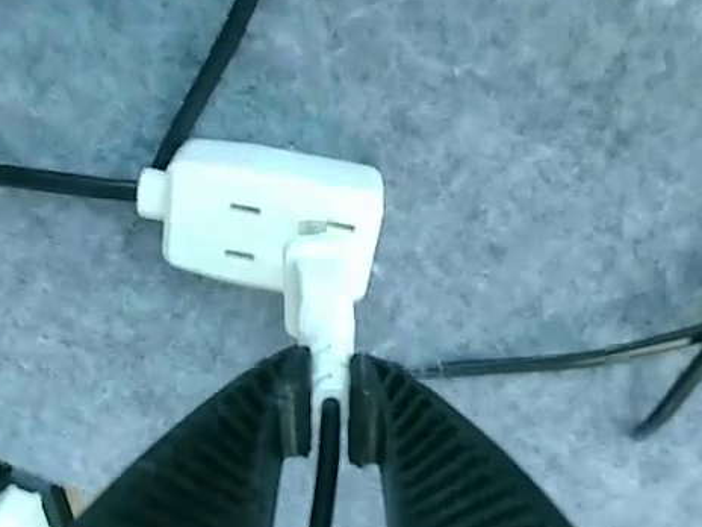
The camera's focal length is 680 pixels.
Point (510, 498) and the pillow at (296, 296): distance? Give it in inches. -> There isn't a pillow in this view.
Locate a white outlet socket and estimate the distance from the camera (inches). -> (265, 224), 6.2 inches
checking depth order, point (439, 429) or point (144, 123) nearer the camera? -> Between point (144, 123) and point (439, 429), the nearer to the camera turns out to be point (439, 429).
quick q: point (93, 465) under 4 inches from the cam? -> No.
